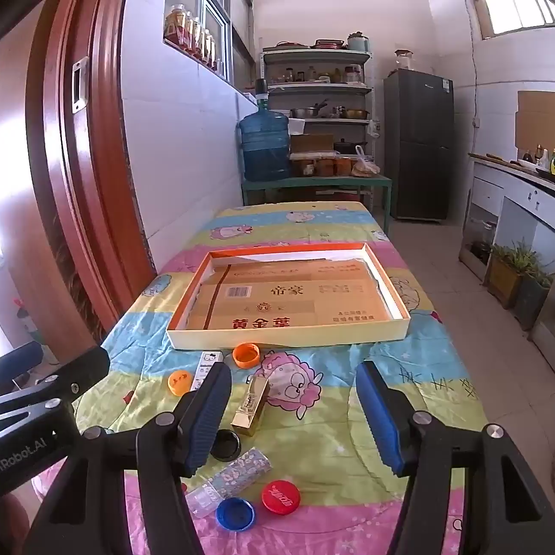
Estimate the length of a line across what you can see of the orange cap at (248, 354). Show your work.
Actual span: about 3.2 cm
Endpoints: (234, 361), (259, 349)
Span in pixels = sqrt((259 - 234)^2 + (361 - 349)^2) = 28 px
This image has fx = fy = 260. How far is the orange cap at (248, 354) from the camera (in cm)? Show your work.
Distance from the camera = focal length * actual span / span in pixels = 260 * 3.2 / 28 = 29.7 cm
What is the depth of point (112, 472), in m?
0.05
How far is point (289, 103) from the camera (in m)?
2.02
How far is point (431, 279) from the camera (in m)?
1.40
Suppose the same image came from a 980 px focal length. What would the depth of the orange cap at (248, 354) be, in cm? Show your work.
Distance from the camera = focal length * actual span / span in pixels = 980 * 3.2 / 28 = 112.0 cm
